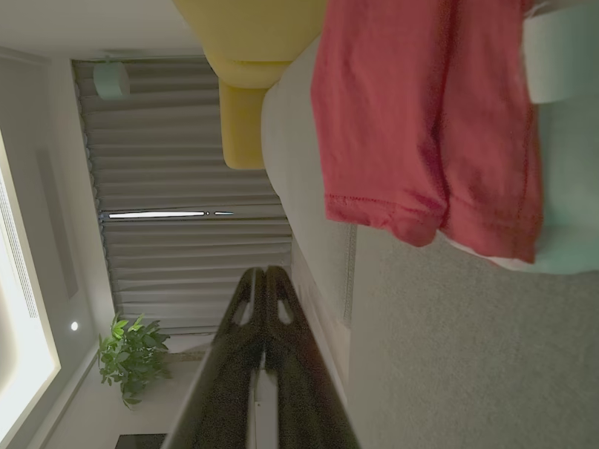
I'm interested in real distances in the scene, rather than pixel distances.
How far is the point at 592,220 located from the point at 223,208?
3780 mm

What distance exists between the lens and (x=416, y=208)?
17.3 cm

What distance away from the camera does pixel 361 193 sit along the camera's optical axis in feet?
0.704

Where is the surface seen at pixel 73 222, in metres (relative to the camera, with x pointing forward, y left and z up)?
(3.536, 2.314, 0.030)

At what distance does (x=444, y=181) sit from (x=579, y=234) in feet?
0.167

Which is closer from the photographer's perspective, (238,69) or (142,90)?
(238,69)

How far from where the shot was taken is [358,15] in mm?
182

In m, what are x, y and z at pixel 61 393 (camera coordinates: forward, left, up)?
(3.108, 2.240, -1.594)

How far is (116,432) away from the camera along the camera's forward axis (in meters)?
2.767

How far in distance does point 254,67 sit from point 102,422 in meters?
3.090

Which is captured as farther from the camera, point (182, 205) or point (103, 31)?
point (182, 205)

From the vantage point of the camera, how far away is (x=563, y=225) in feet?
0.415

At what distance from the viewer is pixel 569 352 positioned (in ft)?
0.458

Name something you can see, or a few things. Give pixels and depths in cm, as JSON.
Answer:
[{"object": "red folds", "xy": [423, 100], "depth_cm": 15.0}]

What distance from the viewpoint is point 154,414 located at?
2970 millimetres

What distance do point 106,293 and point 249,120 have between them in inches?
100.91

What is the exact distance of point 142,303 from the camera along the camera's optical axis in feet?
13.042

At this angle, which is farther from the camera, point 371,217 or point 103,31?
point 103,31
